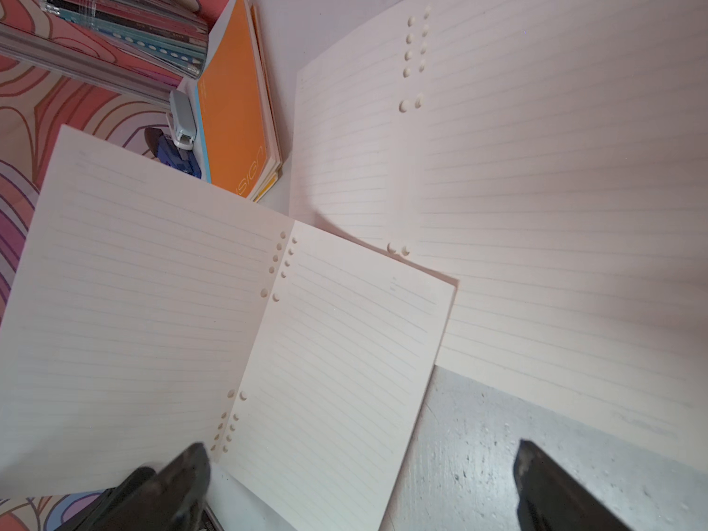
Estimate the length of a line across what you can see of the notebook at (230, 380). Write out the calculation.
Real size ≈ 24.6 cm
Endpoints: (5, 312), (411, 435)
Apparent size = √((411 - 5)² + (435 - 312)²) = 424 px
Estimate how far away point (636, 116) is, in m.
0.124
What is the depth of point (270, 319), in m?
0.289
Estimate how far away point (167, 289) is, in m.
0.226
